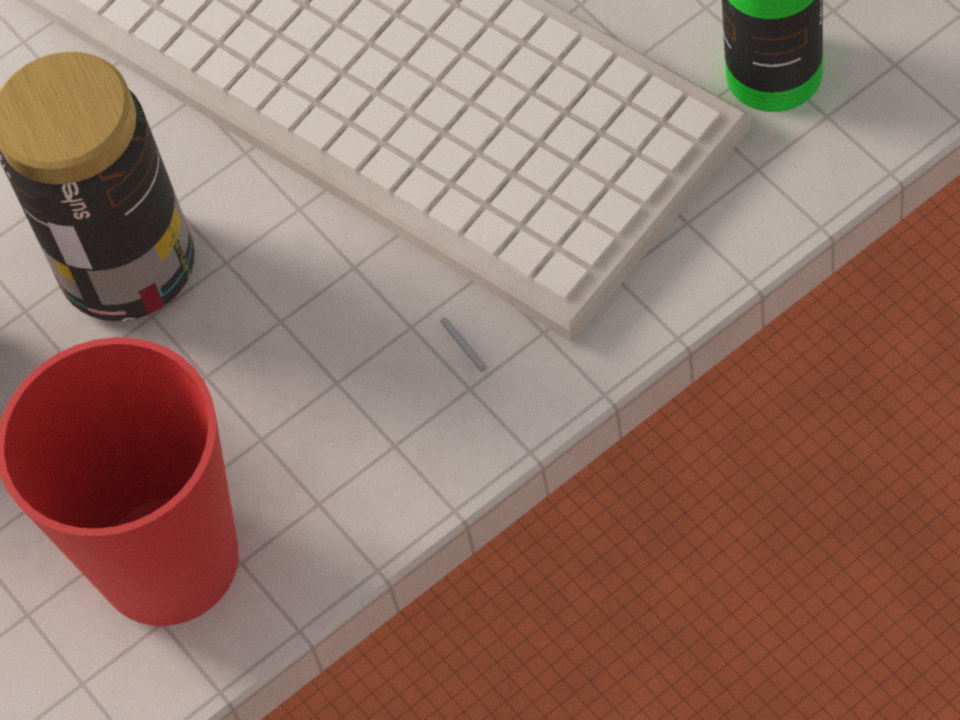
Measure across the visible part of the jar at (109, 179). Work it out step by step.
Actual size ≈ 5.9 cm
Opposite edges: (25, 212), (161, 160)
Apparent size = sqrt((161 - 25)^2 + (212 - 160)^2) = 146 px
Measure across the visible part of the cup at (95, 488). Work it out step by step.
Actual size ≈ 7.9 cm
Opposite edges: (15, 502), (224, 466)
Apparent size = sqrt((224 - 15)^2 + (502 - 466)^2) = 212 px
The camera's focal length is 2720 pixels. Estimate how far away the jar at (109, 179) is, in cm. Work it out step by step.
Depth = focal length * actual size / apparent size = 2720 * 5.9 / 146 = 109.9 cm
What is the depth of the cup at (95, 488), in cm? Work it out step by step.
Depth = focal length * actual size / apparent size = 2720 * 7.9 / 212 = 101.4 cm
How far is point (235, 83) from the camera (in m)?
1.210
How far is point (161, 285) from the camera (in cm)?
115.5
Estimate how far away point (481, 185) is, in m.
1.167
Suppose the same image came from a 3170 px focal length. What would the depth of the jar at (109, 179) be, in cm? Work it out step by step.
Depth = focal length * actual size / apparent size = 3170 * 5.9 / 146 = 128.1 cm
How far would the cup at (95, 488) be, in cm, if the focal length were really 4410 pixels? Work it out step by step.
Depth = focal length * actual size / apparent size = 4410 * 7.9 / 212 = 164.3 cm
